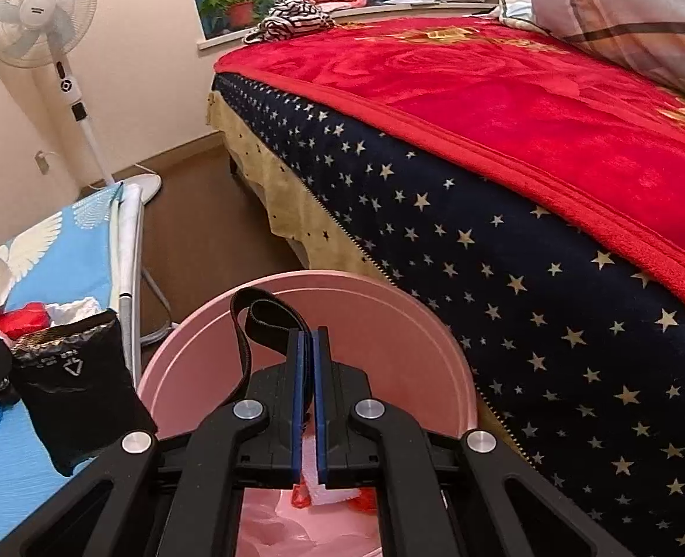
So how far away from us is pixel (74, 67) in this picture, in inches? 38.1
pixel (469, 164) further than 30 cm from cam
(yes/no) No
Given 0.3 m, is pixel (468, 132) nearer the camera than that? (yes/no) Yes
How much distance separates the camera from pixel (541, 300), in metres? 0.153
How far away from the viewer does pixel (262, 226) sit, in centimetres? 104.5
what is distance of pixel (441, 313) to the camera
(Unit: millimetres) 257
